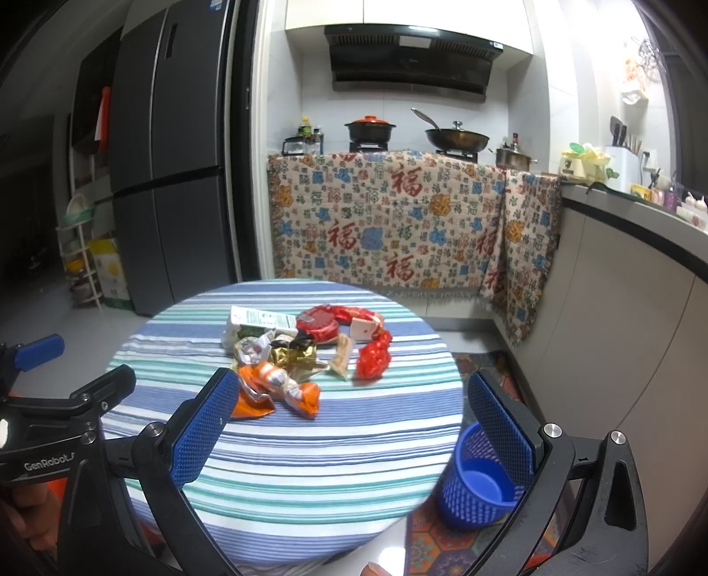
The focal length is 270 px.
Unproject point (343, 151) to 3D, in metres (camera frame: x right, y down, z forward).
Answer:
(-0.044, -0.820, 1.431)

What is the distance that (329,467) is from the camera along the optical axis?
27.6cm

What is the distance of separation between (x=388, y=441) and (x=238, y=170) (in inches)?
40.87

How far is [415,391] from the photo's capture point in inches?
15.62

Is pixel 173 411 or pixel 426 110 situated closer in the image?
pixel 173 411

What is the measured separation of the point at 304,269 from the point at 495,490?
110.1 cm

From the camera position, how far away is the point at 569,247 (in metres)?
0.624

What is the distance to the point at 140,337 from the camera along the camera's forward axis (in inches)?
18.35

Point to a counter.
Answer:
(619, 274)

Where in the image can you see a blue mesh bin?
[478,483]

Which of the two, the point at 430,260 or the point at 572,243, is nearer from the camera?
the point at 572,243

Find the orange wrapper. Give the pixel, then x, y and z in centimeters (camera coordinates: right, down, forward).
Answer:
(283, 385), at (-9.3, 12.8, 35.1)

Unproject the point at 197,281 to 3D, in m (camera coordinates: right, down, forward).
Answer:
(-0.750, -0.054, 1.176)

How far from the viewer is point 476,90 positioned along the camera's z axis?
42.85 inches

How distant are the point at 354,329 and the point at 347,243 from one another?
66.2 centimetres

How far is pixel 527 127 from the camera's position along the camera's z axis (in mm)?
1004

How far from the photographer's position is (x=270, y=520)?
205 mm

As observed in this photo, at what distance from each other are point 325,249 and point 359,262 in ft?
0.501

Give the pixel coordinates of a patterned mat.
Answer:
[438,540]

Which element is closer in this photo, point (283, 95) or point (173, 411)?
point (173, 411)

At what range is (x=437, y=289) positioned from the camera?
116.4 centimetres
